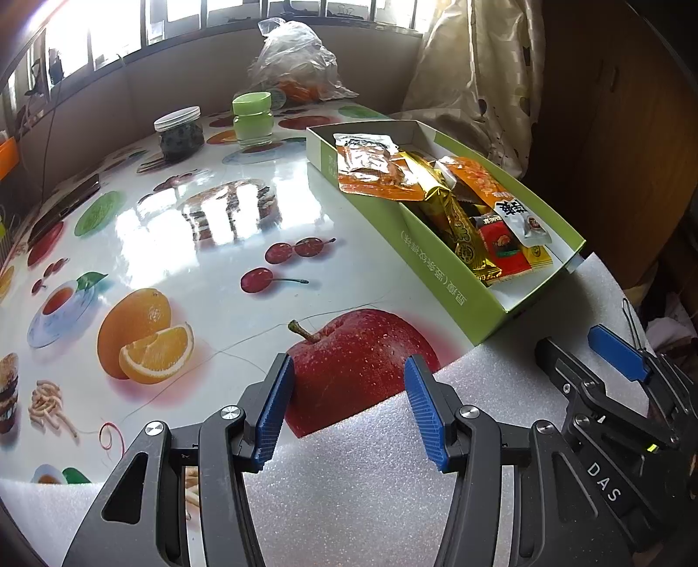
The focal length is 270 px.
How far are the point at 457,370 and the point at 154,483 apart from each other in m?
0.132

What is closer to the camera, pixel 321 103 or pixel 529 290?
pixel 529 290

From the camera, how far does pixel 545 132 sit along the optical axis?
1.620 feet

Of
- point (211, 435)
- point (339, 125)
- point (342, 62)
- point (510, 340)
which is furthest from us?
point (342, 62)

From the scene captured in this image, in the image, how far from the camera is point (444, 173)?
21.6 cm

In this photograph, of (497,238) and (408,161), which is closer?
(497,238)

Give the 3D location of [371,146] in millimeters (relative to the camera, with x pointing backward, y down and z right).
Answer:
(-194, -118, 20)

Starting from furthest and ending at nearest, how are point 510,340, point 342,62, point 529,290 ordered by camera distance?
point 342,62, point 529,290, point 510,340

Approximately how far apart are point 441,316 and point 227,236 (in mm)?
156

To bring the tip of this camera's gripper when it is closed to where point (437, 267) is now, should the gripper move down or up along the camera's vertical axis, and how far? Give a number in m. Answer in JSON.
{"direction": "up", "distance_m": 0.049}

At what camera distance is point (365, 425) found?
0.344 feet

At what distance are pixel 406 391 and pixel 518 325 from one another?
0.283ft

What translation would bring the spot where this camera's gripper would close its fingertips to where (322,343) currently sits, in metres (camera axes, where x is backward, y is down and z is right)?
(-0.005, -0.009, -0.012)

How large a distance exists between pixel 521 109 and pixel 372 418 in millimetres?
720

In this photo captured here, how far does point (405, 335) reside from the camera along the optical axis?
0.140m

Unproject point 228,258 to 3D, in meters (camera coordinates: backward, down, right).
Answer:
(-0.167, -0.023, -0.080)

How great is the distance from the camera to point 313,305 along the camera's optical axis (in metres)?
0.148

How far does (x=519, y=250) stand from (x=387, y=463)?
0.162 meters

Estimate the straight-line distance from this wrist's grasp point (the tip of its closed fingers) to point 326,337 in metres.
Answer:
0.017

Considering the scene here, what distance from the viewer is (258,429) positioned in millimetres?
70

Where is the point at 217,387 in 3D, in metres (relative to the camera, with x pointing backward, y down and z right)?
(-0.115, 0.047, -0.064)

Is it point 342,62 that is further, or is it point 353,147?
point 342,62

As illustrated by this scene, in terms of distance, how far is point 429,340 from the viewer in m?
0.139

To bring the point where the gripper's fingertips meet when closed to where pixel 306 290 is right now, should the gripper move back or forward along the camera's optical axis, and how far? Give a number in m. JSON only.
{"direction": "forward", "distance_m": 0.024}

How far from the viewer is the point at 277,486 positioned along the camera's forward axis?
3.37 inches

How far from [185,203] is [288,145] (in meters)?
0.148

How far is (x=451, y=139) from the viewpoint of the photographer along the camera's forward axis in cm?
24.6
